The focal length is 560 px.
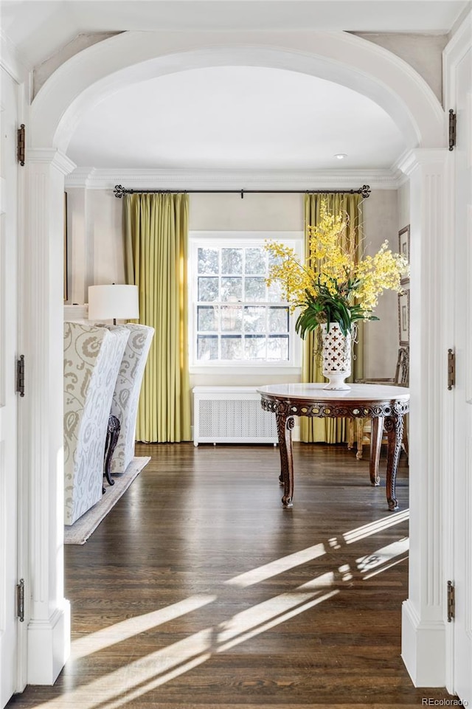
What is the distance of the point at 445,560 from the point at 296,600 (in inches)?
33.4

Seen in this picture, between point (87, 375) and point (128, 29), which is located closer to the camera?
point (128, 29)

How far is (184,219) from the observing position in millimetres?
5996

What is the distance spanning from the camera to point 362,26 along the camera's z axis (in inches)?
73.7

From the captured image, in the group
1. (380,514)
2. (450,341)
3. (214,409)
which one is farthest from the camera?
(214,409)

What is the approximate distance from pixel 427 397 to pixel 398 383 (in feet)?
11.8

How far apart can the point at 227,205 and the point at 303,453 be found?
2.74 m

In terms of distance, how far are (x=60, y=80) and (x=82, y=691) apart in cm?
203

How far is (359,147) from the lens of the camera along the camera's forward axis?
5.17m

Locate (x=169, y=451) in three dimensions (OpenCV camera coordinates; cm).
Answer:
(-66, 97, 566)

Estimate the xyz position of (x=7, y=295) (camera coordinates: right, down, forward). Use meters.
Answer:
(-0.72, -0.19, 1.78)

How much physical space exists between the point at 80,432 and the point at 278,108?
2814mm

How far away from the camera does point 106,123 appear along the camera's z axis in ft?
15.2

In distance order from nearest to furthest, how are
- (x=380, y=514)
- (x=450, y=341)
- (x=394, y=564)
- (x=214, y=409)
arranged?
(x=450, y=341) → (x=394, y=564) → (x=380, y=514) → (x=214, y=409)

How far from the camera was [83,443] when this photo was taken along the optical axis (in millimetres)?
3396

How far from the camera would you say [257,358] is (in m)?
6.28

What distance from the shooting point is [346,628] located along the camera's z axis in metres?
2.25

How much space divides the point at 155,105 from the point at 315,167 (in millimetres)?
2132

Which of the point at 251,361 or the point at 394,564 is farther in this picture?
the point at 251,361

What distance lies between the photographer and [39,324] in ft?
6.26

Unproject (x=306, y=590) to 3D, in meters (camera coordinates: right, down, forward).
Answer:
(0.32, 1.08, 2.58)

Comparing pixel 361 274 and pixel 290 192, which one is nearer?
pixel 361 274

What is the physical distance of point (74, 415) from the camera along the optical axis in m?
3.29
